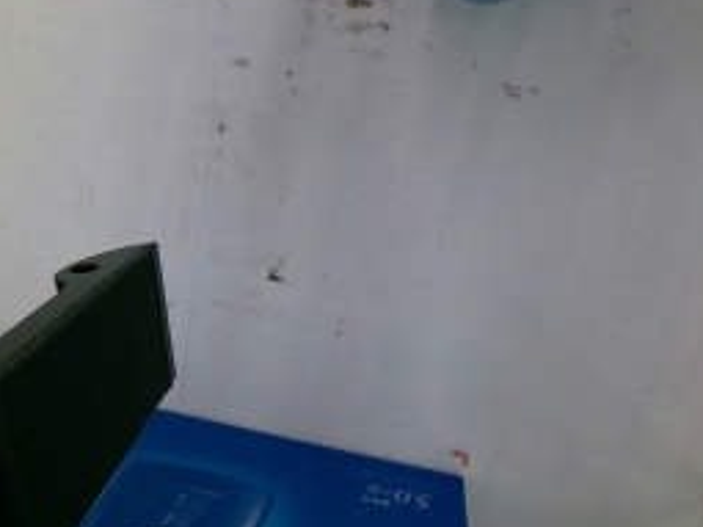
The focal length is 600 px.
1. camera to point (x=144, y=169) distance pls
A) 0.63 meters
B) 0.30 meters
B
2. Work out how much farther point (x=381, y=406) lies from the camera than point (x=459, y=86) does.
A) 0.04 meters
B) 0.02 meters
A
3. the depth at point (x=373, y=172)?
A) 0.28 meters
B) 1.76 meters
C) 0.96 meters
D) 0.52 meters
A
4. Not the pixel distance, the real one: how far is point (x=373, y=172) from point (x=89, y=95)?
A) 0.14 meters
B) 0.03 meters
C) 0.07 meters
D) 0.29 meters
A
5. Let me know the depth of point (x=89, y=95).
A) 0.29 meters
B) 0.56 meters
A
